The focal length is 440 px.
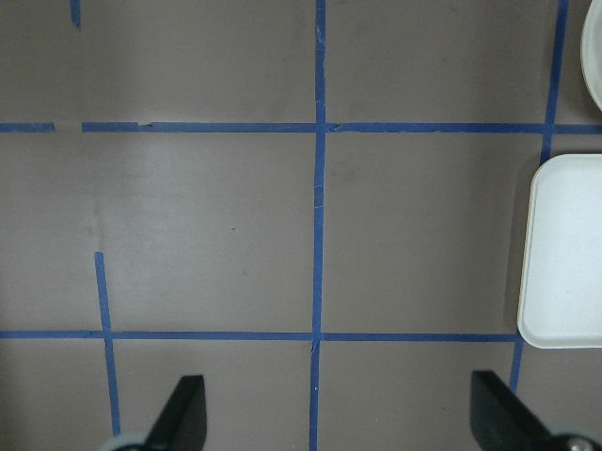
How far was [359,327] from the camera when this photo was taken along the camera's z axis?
0.50 metres

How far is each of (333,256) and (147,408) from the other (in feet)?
0.97

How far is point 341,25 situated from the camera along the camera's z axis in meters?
0.43

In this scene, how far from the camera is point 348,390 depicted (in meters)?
0.52

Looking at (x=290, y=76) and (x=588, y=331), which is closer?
(x=290, y=76)

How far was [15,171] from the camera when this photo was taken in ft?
1.53

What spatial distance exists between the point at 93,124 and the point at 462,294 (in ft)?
1.44

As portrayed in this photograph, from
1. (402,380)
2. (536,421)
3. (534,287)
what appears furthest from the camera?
(402,380)

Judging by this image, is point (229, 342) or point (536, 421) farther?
point (229, 342)

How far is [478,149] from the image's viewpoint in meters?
0.46

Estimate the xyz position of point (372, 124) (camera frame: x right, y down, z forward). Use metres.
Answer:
(0.071, -0.104, 0.450)

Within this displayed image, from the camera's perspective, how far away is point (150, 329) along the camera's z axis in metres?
0.51

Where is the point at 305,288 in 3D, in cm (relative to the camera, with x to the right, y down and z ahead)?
(0.3, 7.2, 49.4)

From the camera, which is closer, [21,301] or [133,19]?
[133,19]

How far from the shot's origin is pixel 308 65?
0.44 meters

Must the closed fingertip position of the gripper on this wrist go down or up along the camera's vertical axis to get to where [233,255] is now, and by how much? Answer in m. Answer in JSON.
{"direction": "up", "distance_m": 0.025}

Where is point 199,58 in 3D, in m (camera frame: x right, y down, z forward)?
(-0.103, -0.167, 0.437)

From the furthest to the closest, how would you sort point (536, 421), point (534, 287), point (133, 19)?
1. point (534, 287)
2. point (133, 19)
3. point (536, 421)

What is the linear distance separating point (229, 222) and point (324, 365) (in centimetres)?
20.2

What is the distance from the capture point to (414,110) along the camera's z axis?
1.465 feet

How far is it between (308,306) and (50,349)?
31.0cm

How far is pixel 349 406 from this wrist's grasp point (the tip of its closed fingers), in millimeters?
405

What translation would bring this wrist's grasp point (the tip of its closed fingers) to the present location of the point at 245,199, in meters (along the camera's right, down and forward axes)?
(-0.074, -0.086, 0.310)

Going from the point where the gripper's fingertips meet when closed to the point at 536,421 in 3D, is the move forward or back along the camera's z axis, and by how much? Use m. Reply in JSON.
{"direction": "back", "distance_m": 0.047}

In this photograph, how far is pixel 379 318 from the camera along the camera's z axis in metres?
0.50

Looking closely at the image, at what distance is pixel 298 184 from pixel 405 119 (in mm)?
129

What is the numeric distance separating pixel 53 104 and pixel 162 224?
0.16m
